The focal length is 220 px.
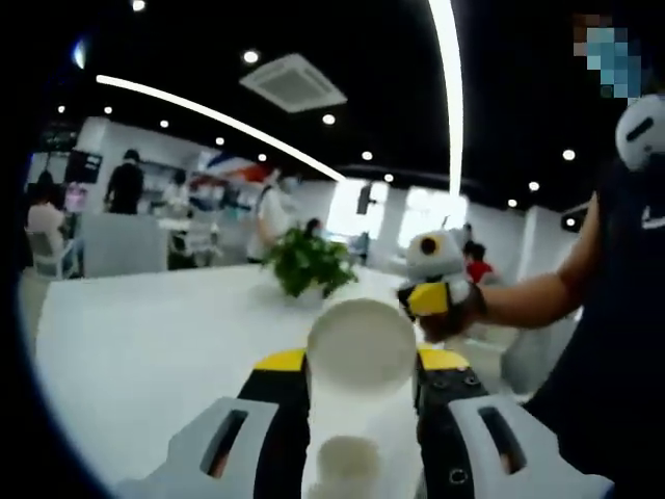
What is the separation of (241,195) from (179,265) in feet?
10.407

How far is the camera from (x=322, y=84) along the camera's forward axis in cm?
175.4

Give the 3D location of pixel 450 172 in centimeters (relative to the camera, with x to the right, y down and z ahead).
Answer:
(207.6, -182.8, 427.8)

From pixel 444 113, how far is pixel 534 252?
313.5 cm

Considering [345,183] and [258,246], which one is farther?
[345,183]

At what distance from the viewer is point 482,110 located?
6.180ft

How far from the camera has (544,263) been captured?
318.5 centimetres

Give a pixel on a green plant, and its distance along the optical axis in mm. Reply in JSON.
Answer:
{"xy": [308, 262], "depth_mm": 775}

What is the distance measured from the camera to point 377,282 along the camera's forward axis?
160.2 centimetres

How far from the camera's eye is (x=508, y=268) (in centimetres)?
431.4

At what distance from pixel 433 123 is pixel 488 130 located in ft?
2.645

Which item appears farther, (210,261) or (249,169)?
(249,169)

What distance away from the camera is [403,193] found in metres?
5.542

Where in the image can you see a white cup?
(362, 345)

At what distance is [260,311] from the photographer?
2.430 ft

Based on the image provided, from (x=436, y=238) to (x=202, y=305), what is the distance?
0.772 m

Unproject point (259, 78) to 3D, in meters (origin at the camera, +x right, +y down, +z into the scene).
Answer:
(-1.023, -1.886, 1.618)

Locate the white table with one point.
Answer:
(145,333)

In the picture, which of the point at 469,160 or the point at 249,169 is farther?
the point at 249,169

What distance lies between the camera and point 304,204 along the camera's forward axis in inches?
245.61
